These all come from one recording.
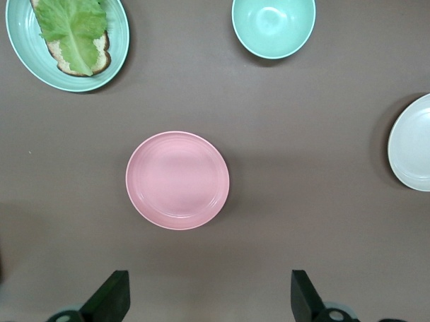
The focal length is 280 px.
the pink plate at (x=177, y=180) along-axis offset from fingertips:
38.7 centimetres
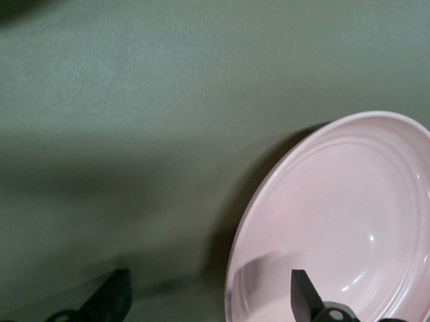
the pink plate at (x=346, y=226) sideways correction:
Right by 9.4 centimetres
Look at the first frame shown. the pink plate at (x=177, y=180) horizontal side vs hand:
Left
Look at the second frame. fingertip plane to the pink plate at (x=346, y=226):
3.3 centimetres
